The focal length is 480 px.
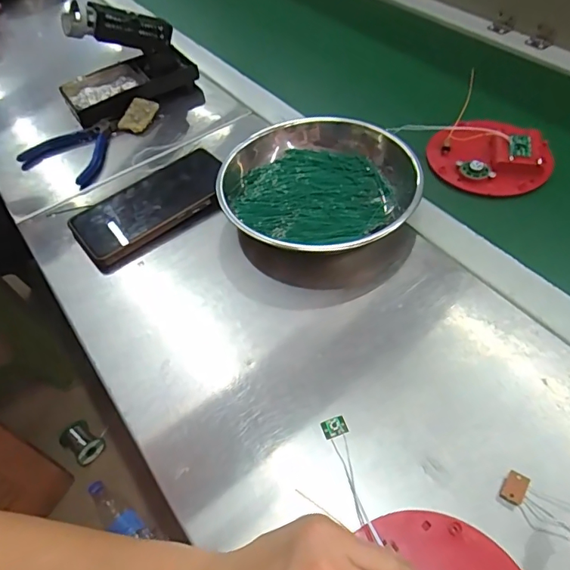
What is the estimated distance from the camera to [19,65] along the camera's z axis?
3.422 ft

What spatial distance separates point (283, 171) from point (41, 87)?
2.915 feet

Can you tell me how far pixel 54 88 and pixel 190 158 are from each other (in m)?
0.782

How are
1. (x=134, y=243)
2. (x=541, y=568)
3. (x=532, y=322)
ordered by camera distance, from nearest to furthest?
(x=541, y=568) < (x=532, y=322) < (x=134, y=243)

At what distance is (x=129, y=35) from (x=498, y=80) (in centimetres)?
76.3

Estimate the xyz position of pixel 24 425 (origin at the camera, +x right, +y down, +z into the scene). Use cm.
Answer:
(-60.1, 32.6, 110.1)

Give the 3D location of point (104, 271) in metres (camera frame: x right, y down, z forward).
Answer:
(-0.170, -0.012, 0.448)

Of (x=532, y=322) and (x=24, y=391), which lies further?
(x=24, y=391)

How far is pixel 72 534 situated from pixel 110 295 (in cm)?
19.9

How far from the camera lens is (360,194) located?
473mm

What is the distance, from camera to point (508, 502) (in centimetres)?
30.2

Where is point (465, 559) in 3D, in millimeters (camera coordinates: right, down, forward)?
(105, 159, 277)

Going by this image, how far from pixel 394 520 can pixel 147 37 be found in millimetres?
618

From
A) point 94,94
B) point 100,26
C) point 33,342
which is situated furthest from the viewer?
point 33,342

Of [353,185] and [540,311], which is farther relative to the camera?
[353,185]

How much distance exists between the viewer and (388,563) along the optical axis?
0.227 m

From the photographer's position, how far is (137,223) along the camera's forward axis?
0.468 metres

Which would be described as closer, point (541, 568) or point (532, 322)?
point (541, 568)

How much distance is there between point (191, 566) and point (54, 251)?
32.5 cm

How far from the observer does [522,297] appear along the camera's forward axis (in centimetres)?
39.7

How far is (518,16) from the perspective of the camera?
0.946 meters

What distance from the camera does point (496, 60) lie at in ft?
3.246

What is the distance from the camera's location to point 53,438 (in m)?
1.108
